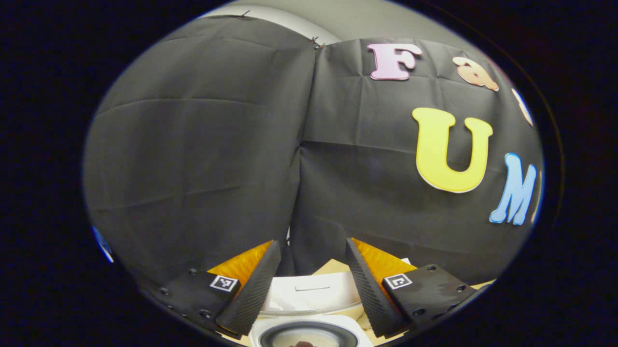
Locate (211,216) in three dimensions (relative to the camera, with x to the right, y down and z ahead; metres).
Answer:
(-0.416, 0.197, 0.529)

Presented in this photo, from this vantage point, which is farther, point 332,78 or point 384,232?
point 332,78

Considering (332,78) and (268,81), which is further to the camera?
(332,78)

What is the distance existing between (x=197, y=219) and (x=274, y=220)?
0.396 m

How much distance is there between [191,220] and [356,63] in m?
1.147

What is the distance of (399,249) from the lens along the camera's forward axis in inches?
20.46

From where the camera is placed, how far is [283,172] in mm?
737

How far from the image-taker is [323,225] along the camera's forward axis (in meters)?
0.760

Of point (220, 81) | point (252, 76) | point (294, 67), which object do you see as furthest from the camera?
point (294, 67)

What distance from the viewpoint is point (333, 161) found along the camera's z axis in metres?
0.706

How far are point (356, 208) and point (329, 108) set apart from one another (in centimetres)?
56.2

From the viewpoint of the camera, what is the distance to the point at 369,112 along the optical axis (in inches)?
22.81

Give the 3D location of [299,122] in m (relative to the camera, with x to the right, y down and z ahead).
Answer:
(-0.052, -0.306, 0.736)

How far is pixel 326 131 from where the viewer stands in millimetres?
719

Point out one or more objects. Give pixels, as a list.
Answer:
- rice cooker (309, 333)

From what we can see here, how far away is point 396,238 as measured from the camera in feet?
1.744

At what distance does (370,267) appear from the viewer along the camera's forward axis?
88mm

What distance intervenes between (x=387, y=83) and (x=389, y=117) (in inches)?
7.77
